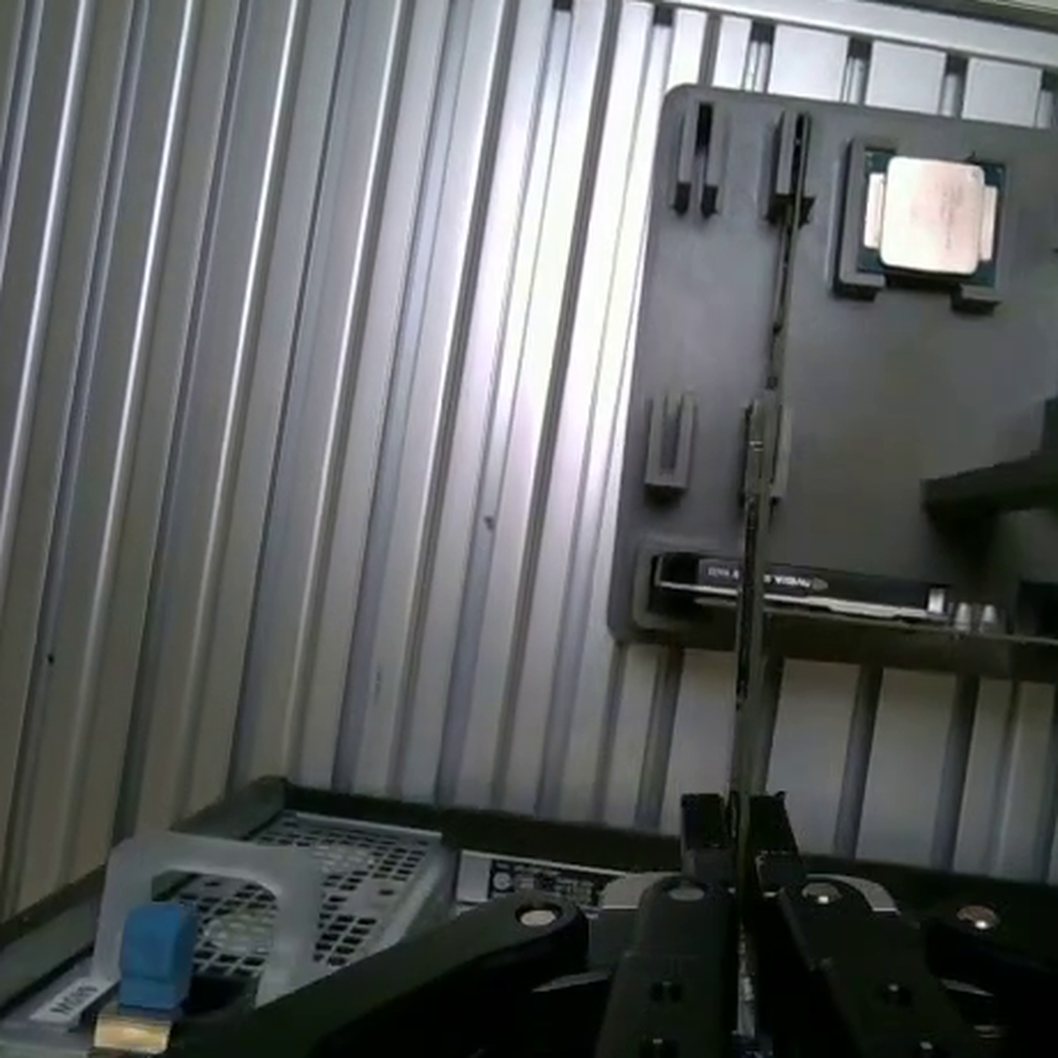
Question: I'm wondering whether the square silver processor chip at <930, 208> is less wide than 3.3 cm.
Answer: No.

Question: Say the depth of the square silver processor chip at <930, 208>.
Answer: Close to 33.7 cm.

